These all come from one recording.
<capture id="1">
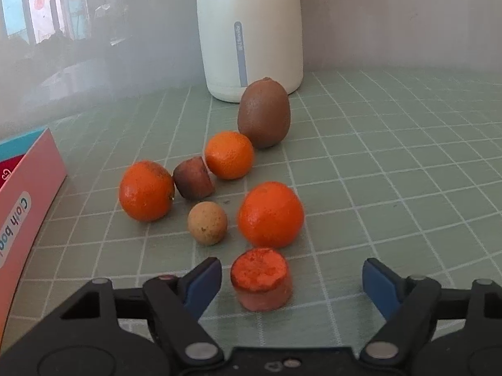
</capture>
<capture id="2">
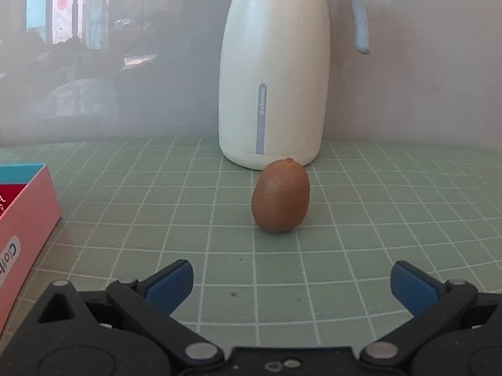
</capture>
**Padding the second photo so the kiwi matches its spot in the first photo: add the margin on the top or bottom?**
bottom

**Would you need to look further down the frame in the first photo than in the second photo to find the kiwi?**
no

